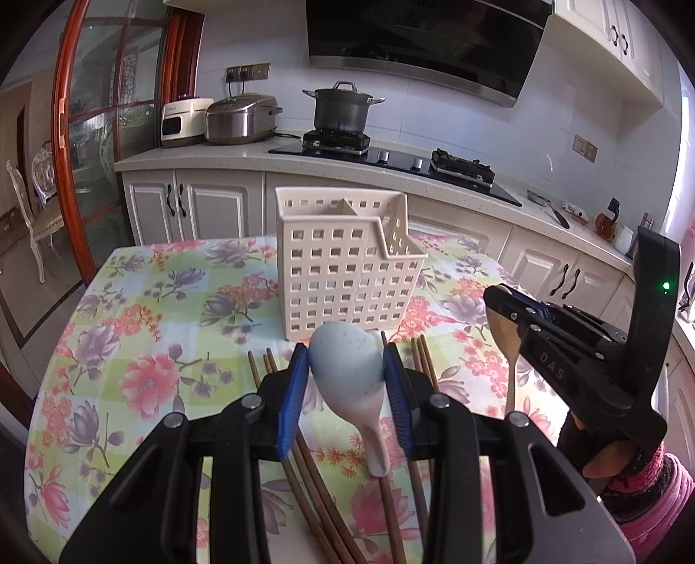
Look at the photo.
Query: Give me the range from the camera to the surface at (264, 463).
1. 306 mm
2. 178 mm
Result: 2. 178 mm
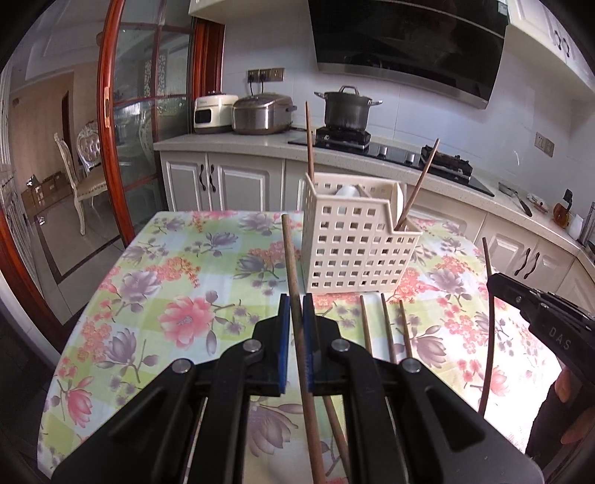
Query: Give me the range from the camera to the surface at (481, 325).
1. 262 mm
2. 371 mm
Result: 1. 262 mm
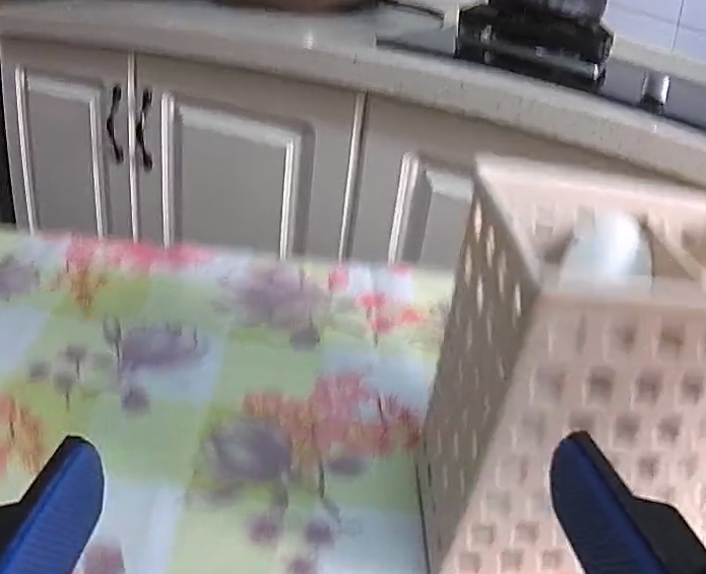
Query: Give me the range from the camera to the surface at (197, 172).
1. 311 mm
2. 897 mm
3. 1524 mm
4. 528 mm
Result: 2. 897 mm
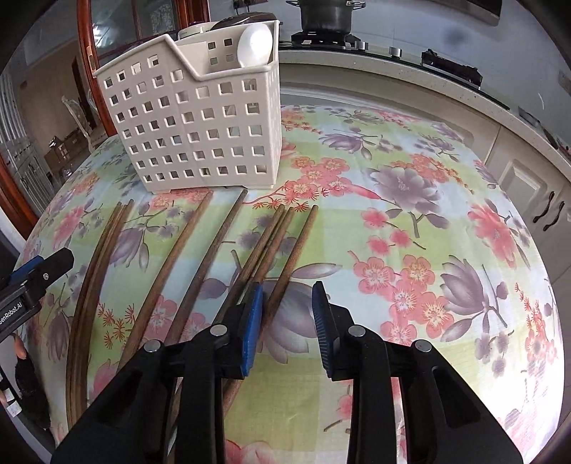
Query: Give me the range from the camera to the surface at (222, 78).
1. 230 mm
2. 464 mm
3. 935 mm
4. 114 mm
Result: 4. 114 mm
